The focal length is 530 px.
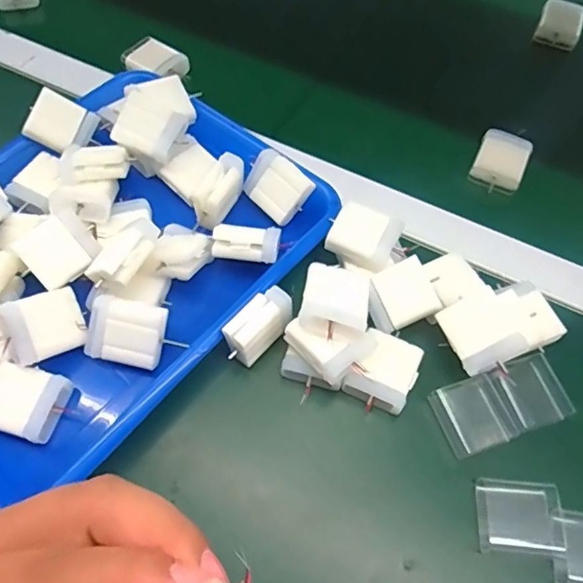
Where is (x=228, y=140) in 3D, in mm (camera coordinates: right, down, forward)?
(-54, -129, 450)

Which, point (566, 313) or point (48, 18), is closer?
point (566, 313)

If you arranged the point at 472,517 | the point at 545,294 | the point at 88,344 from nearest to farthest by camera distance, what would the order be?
the point at 472,517 → the point at 88,344 → the point at 545,294

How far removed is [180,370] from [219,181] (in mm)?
143

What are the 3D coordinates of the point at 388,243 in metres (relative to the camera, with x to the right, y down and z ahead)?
(0.071, -0.035, 0.383)

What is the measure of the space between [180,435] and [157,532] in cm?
17.9

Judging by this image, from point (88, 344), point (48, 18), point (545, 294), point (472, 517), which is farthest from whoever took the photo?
point (48, 18)

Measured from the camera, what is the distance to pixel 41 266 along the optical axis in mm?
358

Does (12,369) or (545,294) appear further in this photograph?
(545,294)

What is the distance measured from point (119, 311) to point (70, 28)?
430mm

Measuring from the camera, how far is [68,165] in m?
0.40

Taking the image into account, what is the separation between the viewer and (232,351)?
1.158 ft

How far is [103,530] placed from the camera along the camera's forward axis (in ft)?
0.55

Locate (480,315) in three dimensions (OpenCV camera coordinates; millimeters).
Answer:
(125, 16, 350)

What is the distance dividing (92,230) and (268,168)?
0.14 m

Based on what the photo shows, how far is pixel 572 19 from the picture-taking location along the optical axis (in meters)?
0.55

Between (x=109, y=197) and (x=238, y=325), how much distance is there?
0.15m

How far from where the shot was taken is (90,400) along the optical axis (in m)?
0.36

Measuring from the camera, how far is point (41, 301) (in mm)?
347

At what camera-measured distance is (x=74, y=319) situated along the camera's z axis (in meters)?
0.36

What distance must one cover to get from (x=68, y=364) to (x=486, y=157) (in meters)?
0.37

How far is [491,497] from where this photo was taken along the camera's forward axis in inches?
12.73

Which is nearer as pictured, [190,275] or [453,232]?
[190,275]
